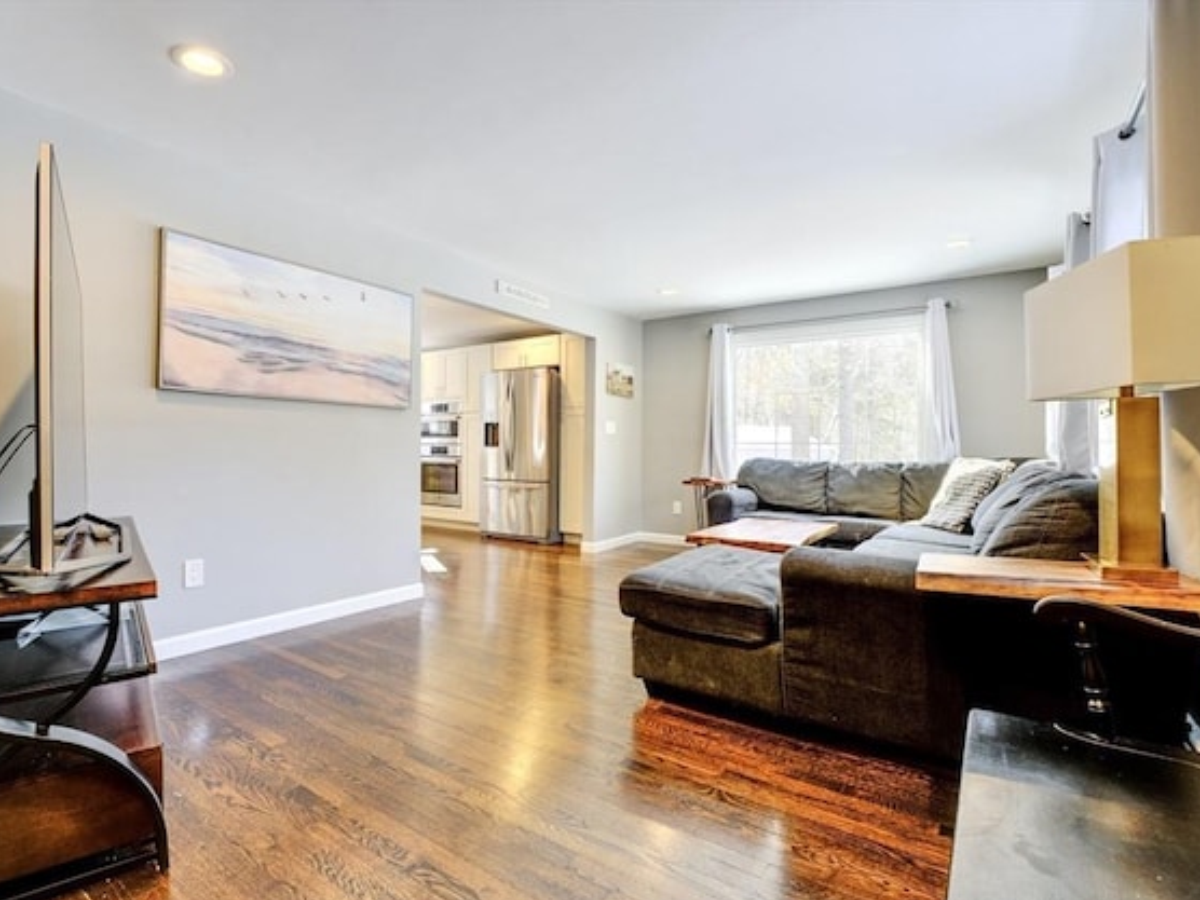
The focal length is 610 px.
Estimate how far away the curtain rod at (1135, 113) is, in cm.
214.5
